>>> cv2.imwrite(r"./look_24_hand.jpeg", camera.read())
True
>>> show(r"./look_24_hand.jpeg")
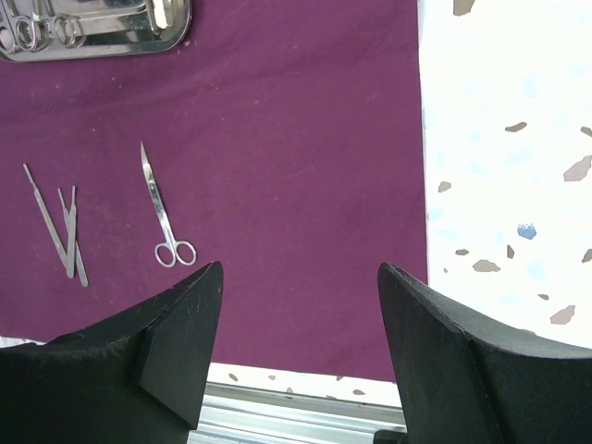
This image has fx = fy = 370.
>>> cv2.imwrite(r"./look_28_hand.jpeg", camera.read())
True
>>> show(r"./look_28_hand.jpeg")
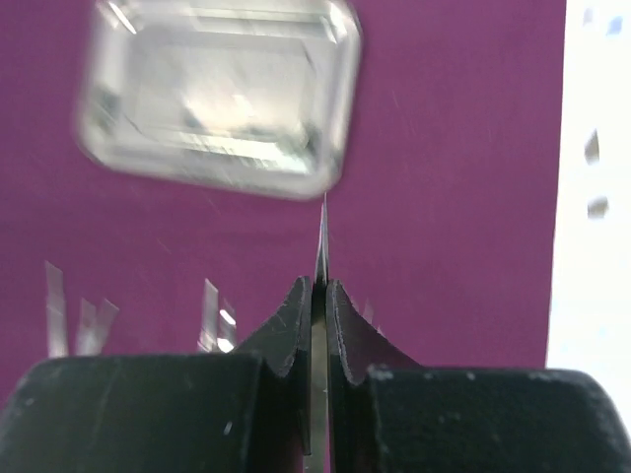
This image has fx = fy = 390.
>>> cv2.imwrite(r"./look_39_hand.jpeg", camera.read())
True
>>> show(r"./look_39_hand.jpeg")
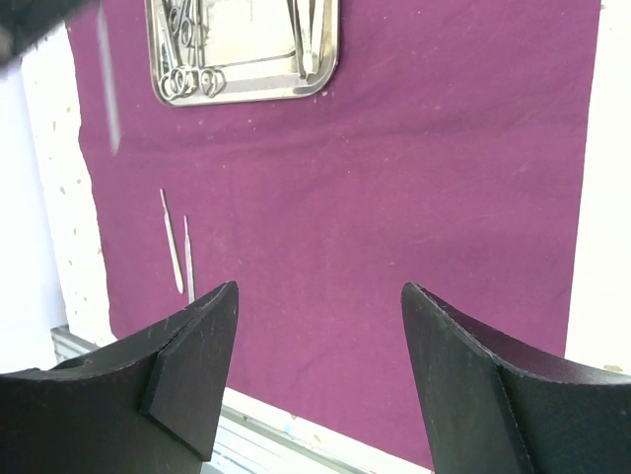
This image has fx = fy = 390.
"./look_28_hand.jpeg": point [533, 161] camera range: 0.300 meters
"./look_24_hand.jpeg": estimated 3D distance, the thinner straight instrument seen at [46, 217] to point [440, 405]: 0.494 meters
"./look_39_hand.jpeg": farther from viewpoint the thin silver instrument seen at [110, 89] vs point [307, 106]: The thin silver instrument seen at [110, 89]
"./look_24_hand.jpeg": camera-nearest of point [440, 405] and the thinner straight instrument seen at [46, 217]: Point [440, 405]
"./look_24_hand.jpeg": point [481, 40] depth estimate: 0.250 meters
